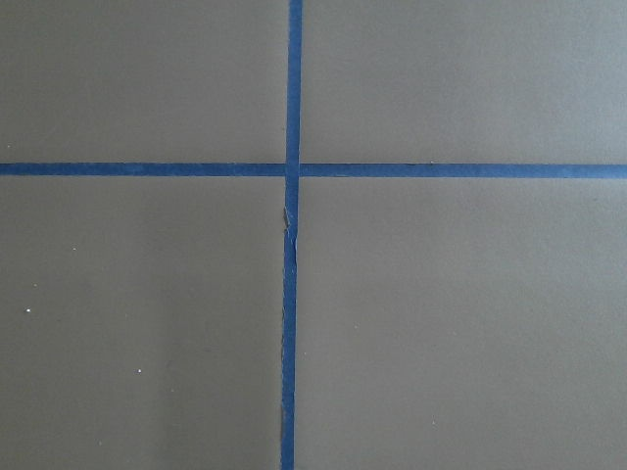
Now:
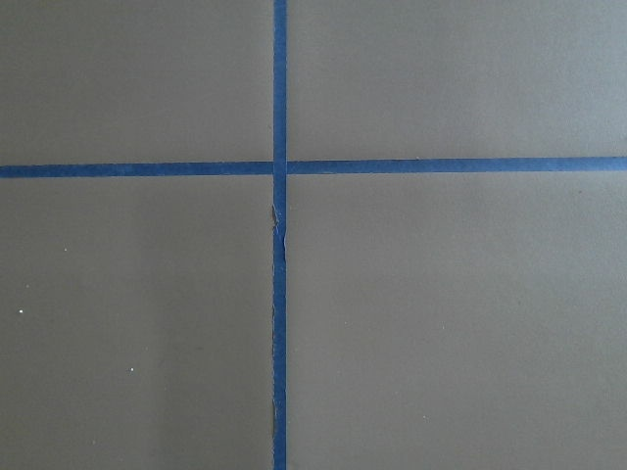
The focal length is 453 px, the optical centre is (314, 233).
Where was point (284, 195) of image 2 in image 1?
[296, 197]
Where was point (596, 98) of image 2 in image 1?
[613, 105]
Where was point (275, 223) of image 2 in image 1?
[287, 226]
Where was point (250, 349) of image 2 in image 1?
[259, 352]
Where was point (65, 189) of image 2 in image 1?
[74, 187]
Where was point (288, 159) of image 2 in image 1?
[301, 161]
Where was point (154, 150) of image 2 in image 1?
[165, 149]
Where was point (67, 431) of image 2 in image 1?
[73, 431]
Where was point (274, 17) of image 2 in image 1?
[289, 16]
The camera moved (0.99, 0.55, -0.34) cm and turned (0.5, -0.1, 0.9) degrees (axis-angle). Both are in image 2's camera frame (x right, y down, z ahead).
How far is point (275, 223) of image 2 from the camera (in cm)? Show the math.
Match in image 1: (287, 226)
Lens distortion: small
Without the rotation = (287, 226) rotated by (-0.5, 0.1, -0.9) degrees = (288, 230)
Shift in x = 288 - 275 = 13 px
Pixels from centre = 288 - 314 = -26 px
Depth = (focal length · move right - pixels from centre · move ahead) / shift = (453 · 0.99 - (-26) · (-0.34)) / 13 = (448.47 - 8.84) / 13 = 439.63 / 13 = 33.8 cm
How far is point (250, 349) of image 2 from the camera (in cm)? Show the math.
Match in image 1: (259, 352)
Lens distortion: small
Without the rotation = (259, 352) rotated by (-0.5, 0.1, -0.9) degrees = (262, 357)
Shift in x = 262 - 250 = 12 px
Pixels from centre = 262 - 314 = -52 px
Depth = (focal length · move right - pixels from centre · move ahead) / shift = (453 · 0.99 - (-52) · (-0.34)) / 12 = (448.47 - 17.68) / 12 = 430.79 / 12 = 35.9 cm
